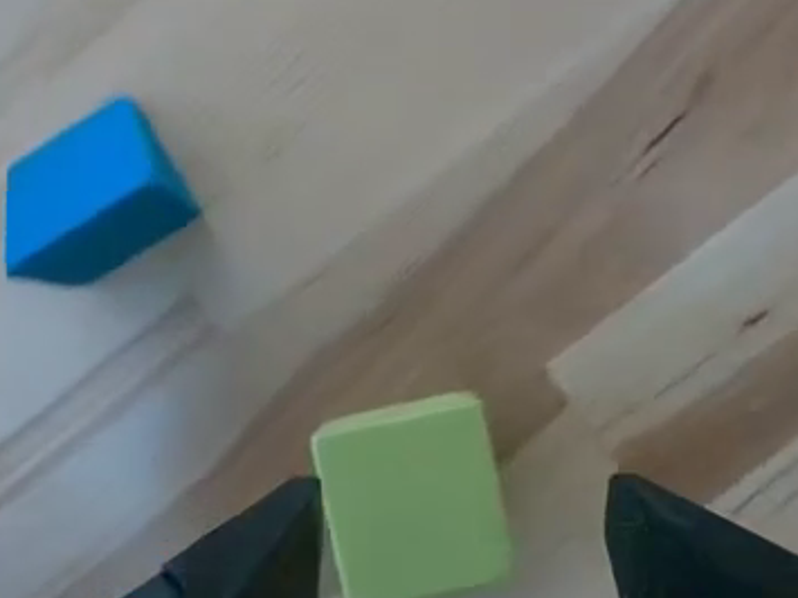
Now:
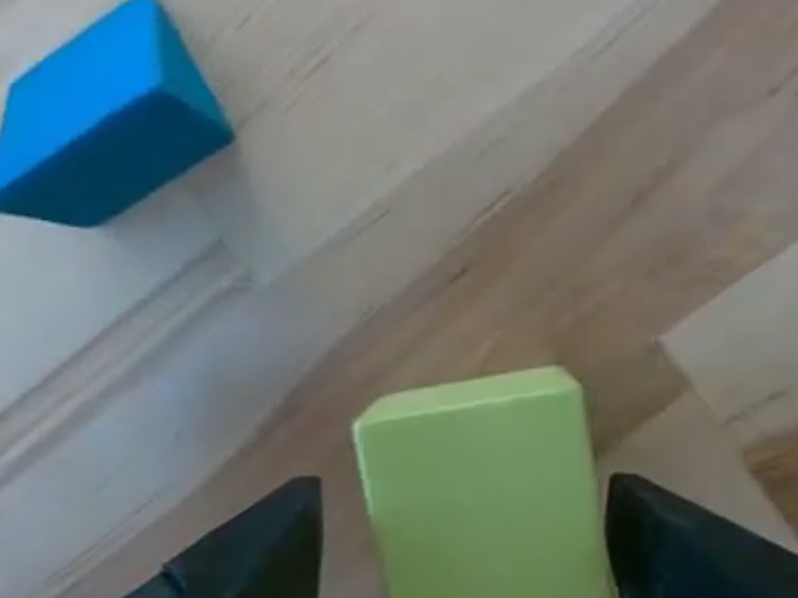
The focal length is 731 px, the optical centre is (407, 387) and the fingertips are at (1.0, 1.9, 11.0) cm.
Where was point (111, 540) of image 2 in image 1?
[97, 552]
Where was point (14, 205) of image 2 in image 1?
[30, 271]
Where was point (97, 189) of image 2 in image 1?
[94, 257]
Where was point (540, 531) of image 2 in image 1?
[457, 516]
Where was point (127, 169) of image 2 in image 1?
[118, 241]
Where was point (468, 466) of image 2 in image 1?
[403, 467]
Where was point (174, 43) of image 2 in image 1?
[152, 139]
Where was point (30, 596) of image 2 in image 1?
out of view
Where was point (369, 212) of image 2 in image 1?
[314, 271]
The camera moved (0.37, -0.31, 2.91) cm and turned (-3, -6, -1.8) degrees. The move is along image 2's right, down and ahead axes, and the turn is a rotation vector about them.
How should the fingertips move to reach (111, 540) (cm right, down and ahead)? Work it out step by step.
Same point in image 1: (97, 552)
Lens distortion: small
With the camera's turn undone = (97, 552) rotated by (3, 6, 1.8) degrees = (182, 499)
Disparity in x = 182 - 111 = 71 px
Pixels from centre = 182 - 407 = -225 px
Depth = (focal length * move right - pixels from centre * move ahead) / disparity = (731 * 0.37 - (-225) * 2.91) / 71 = (270.47 - (-654.75)) / 71 = 925.22 / 71 = 13.0 cm
Right of the camera = (x - centre x) * depth / focal length = (111 - 407) * 13.0 / 731 = -5.3 cm
Down from the camera = (y - centre y) * depth / focal length = (540 - 387) * 13.0 / 731 = 2.7 cm
From the fingertips = (right, down, depth) - fingertips = (-5.3, 2.7, 13.0) - (1.0, 1.9, 11.0) = (-6.3, 0.8, 2.0) cm
Would the fingertips close on that exact spot? no
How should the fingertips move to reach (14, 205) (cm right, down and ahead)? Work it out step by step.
Same point in image 1: (30, 271)
Lens distortion: small
With the camera's turn undone = (30, 271) rotated by (3, 6, 1.8) degrees = (123, 227)
Disparity in x = 123 - 14 = 109 px
Pixels from centre = 123 - 407 = -284 px
Depth = (focal length * move right - pixels from centre * move ahead) / disparity = (731 * 0.37 - (-284) * 2.91) / 109 = (270.47 - (-826.44)) / 109 = 1096.91 / 109 = 10.1 cm
Right of the camera = (x - centre x) * depth / focal length = (14 - 407) * 10.1 / 731 = -5.4 cm
Down from the camera = (y - centre y) * depth / focal length = (205 - 387) * 10.1 / 731 = -2.5 cm
From the fingertips = (right, down, depth) - fingertips = (-5.4, -2.5, 10.1) - (1.0, 1.9, 11.0) = (-6.4, -4.4, -0.9) cm
Would the fingertips close on that exact spot? no
